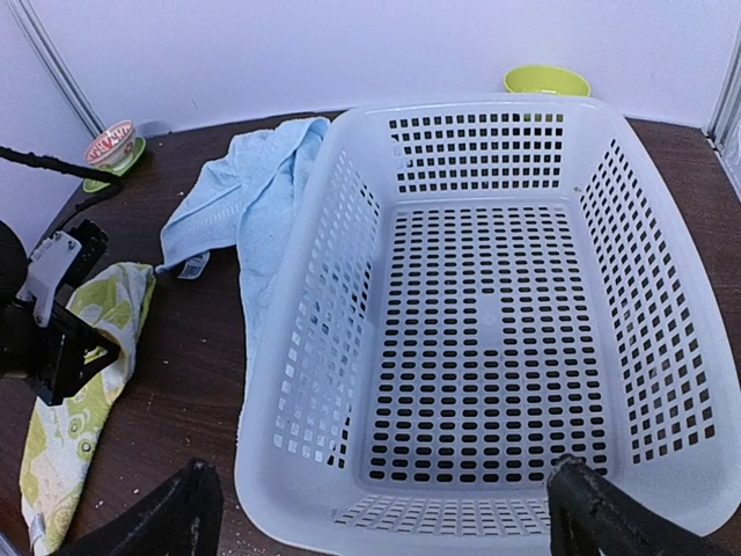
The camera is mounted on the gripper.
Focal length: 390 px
Q: Which sideways direction, right or left, would not bring the gripper nearer to the white tag near 197,263 as the camera sees it?
[A] left [B] right
A: B
Q: A puck slides from the yellow-green towel near 111,301 horizontally toward the left border of the image. Will it go over the image's central vertical line?
[A] no [B] yes
A: A
Q: To separate the white tag near 197,263 from the gripper, is it good advice to move the white tag near 197,263 toward the camera image's right?
[A] yes [B] no
A: B
